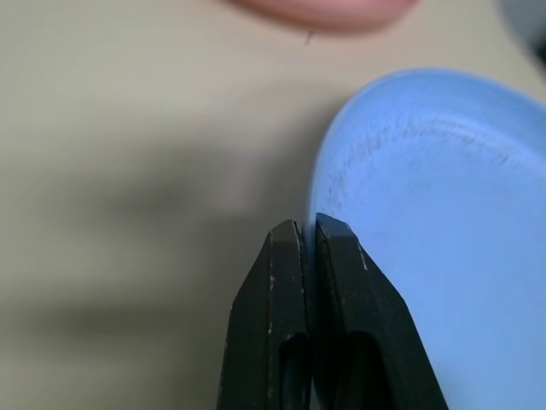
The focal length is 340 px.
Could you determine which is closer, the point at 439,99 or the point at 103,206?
the point at 103,206

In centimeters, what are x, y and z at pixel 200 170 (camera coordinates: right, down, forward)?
(-2.9, -1.4, 14.1)

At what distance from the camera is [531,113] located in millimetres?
167

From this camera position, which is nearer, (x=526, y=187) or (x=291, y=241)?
(x=291, y=241)

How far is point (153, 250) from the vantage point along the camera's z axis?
0.392ft

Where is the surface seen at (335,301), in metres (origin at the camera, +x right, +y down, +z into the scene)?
(0.013, 0.019, 0.064)

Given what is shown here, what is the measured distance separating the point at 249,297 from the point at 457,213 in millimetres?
119

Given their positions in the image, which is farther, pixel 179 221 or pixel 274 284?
pixel 179 221

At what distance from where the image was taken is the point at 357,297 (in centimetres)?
6.4

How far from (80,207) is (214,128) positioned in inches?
2.56

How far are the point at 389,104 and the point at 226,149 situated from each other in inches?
2.90

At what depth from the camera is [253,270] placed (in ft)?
0.234

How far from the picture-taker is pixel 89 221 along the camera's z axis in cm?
11.9

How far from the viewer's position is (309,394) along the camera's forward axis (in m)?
0.063

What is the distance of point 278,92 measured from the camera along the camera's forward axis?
0.573 feet

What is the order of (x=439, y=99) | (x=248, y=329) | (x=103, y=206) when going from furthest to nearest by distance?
(x=439, y=99), (x=103, y=206), (x=248, y=329)

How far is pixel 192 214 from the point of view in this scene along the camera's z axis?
0.130 m

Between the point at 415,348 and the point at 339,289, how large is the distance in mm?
16

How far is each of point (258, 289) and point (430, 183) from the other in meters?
0.113

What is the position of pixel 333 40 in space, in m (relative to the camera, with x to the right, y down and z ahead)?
(0.041, -0.102, 0.211)

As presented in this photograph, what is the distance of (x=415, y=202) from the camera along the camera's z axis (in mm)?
140

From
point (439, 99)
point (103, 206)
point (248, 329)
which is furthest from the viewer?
point (439, 99)
